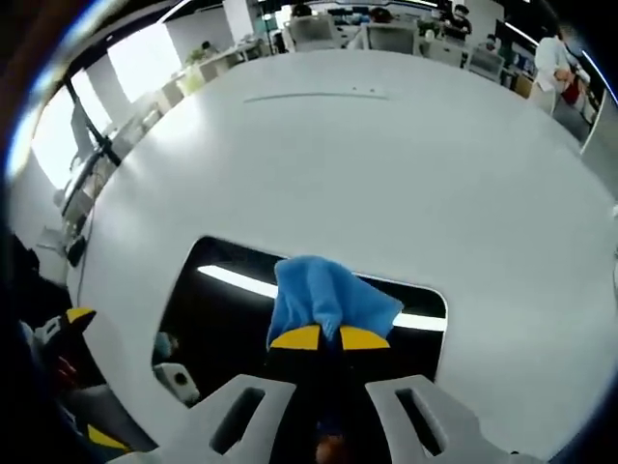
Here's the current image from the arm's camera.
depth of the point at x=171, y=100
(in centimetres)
252.8 centimetres.
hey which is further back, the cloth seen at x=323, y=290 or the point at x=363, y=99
The point at x=363, y=99.
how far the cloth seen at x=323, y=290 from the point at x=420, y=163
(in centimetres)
17.8 centimetres.
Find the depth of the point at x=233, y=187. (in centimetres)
21.3 centimetres.
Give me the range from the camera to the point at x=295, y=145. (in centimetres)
23.5 centimetres.
